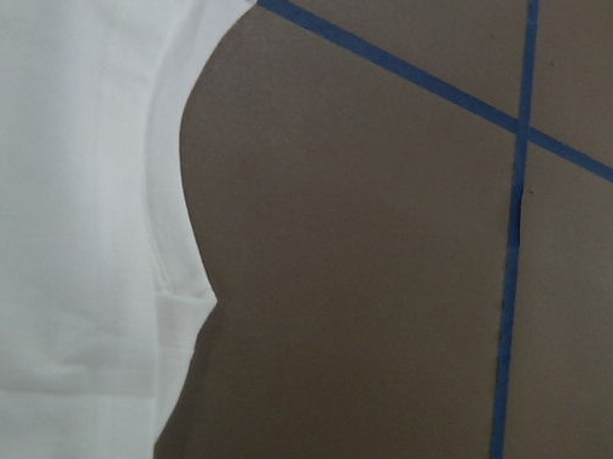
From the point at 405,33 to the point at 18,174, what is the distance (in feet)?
0.708

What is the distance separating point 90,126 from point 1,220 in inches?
1.93

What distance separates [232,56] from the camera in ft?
0.845

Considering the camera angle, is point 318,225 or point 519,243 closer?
point 318,225

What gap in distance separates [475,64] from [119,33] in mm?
212

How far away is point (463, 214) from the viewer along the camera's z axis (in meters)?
0.317

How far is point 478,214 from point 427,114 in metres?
0.064

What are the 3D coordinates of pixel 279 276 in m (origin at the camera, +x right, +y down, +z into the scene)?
(-0.012, 0.021, 0.253)

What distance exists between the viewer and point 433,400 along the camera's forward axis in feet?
0.943

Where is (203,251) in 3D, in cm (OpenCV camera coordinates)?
(-4.4, 1.0, 23.7)

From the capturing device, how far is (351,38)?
295 millimetres

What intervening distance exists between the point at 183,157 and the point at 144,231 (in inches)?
1.46

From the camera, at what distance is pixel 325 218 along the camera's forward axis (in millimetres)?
270

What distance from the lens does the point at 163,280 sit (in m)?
0.224

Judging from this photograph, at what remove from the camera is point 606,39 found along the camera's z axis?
415 mm

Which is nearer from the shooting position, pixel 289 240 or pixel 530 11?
pixel 289 240

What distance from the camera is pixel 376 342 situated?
0.902 feet

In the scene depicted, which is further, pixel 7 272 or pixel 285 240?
pixel 285 240

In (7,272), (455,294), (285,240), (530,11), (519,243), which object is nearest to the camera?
(7,272)

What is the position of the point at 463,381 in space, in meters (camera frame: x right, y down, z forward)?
(0.083, 0.081, 0.299)

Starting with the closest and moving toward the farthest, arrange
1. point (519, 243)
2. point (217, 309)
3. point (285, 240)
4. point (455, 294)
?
1. point (217, 309)
2. point (285, 240)
3. point (455, 294)
4. point (519, 243)

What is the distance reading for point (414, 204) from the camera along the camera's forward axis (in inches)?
11.80

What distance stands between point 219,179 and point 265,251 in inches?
1.51
